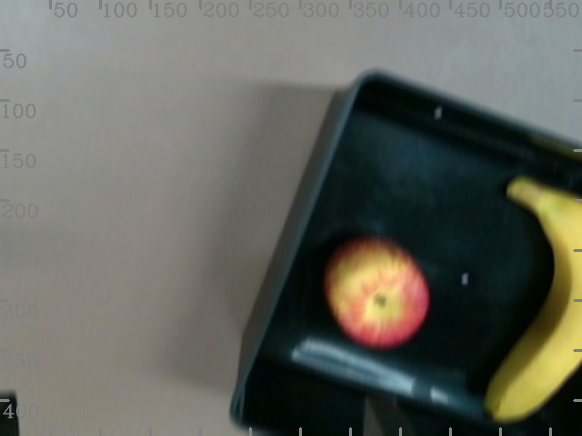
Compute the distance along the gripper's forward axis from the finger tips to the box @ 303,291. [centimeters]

30.4 cm

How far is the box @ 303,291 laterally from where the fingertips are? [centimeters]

7.1 cm to the right

